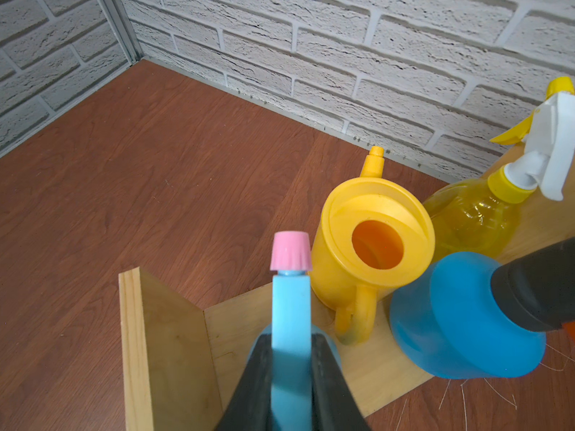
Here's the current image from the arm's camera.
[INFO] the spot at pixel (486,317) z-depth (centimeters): 17
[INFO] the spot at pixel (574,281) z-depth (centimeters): 12
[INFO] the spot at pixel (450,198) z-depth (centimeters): 25
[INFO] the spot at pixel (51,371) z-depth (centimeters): 32
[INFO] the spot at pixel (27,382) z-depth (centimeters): 31
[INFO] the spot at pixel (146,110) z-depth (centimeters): 55
